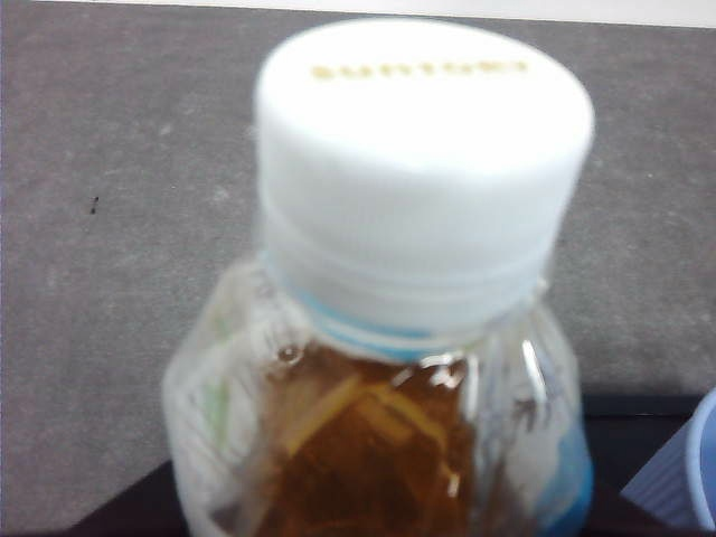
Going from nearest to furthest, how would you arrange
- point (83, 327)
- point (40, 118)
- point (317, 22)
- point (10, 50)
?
point (83, 327) → point (40, 118) → point (10, 50) → point (317, 22)

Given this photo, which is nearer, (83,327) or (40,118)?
(83,327)

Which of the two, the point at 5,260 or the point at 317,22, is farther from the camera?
the point at 317,22

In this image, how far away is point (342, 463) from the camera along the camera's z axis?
0.275 ft

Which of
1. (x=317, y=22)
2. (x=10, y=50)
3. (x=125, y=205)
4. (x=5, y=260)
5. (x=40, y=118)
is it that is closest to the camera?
(x=5, y=260)

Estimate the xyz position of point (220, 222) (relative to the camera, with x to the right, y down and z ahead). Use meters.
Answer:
(-0.094, -0.031, 0.328)

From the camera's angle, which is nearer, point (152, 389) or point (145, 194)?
point (152, 389)

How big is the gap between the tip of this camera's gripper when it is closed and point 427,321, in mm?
104

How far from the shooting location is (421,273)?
239mm

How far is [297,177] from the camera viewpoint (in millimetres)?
255

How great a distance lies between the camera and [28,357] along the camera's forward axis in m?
0.258

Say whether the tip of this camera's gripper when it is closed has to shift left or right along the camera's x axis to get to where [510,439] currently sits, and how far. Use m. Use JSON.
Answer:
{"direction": "right", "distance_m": 0.027}

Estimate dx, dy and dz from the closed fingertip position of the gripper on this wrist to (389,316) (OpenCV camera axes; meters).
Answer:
(0.009, -0.009, 0.100)

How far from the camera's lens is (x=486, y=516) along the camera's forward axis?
0.296 ft

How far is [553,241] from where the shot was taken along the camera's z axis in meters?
0.336

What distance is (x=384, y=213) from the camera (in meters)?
0.247

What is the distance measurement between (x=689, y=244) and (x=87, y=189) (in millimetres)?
404

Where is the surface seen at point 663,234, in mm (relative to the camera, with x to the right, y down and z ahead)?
(204, -24, 350)

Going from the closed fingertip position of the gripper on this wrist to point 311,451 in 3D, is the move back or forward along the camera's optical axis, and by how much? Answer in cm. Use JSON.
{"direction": "back", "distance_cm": 2.9}

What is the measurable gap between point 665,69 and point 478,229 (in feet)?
1.245

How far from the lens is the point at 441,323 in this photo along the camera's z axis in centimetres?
22.4

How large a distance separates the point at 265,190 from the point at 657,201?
28.4 cm

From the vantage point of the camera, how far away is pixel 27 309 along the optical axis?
10.86 inches

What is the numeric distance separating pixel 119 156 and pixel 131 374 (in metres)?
0.178

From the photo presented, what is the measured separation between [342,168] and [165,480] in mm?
190

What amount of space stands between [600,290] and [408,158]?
153 mm

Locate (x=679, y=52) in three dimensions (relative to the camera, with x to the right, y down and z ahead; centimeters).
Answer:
(32.3, -22.4, 52.4)
